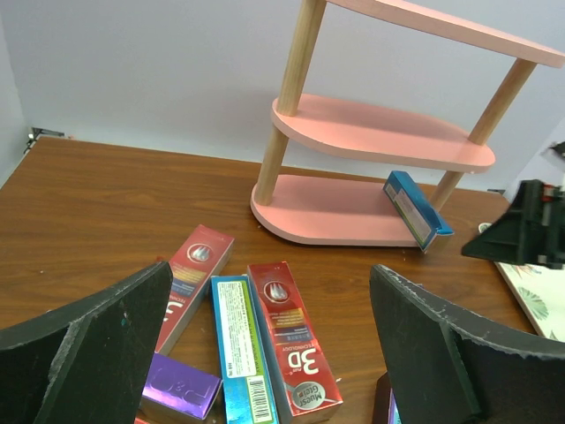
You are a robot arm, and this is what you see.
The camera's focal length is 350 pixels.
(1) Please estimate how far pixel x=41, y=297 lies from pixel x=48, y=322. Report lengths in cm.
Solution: They're about 39.3 centimeters apart.
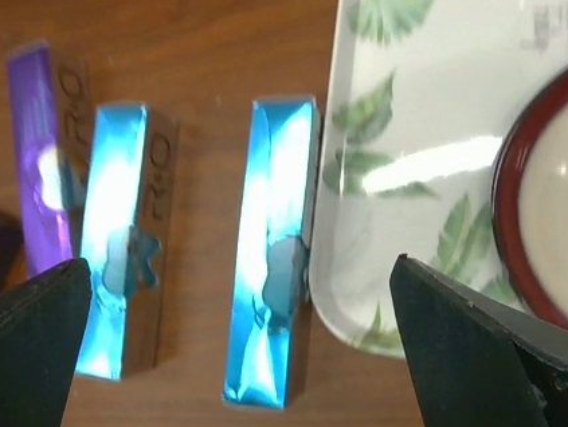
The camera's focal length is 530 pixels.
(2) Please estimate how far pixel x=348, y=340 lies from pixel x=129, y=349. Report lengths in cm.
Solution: They're about 14.5 centimeters apart.
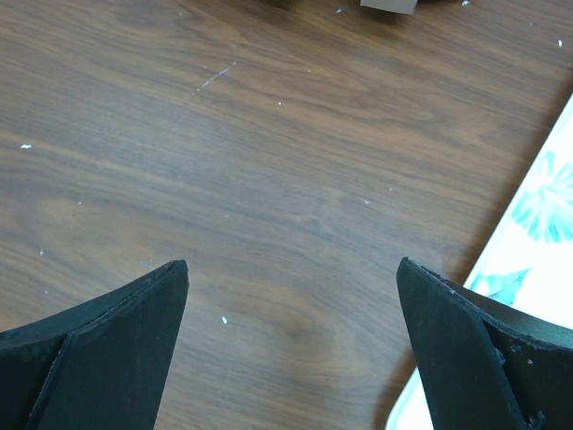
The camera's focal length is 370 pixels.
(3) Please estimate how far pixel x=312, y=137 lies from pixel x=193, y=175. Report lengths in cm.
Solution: They're about 9.8 centimeters apart.
